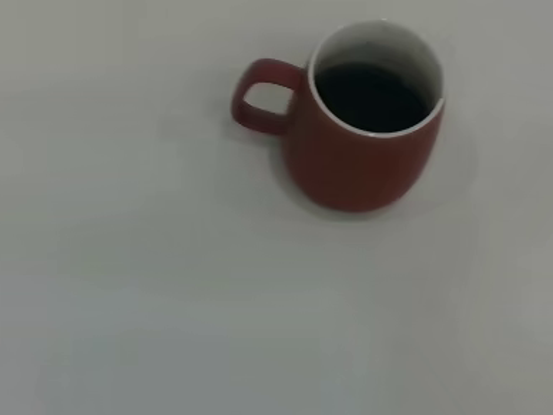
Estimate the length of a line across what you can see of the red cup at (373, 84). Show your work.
Physical span: about 10.3 cm
Opposite edges: (288, 167), (421, 39)
Span in the image = sqrt((421 - 288)^2 + (167 - 39)^2) = 185 px
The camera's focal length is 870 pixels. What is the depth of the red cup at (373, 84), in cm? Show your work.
Distance = focal length * physical span / span in the image = 870 * 10.3 / 185 = 48.4 cm
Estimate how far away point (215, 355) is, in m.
0.51
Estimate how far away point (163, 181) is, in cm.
54.0
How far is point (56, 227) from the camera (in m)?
0.53
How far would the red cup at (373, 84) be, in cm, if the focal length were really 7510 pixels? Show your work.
Distance = focal length * physical span / span in the image = 7510 * 10.3 / 185 = 418.1 cm
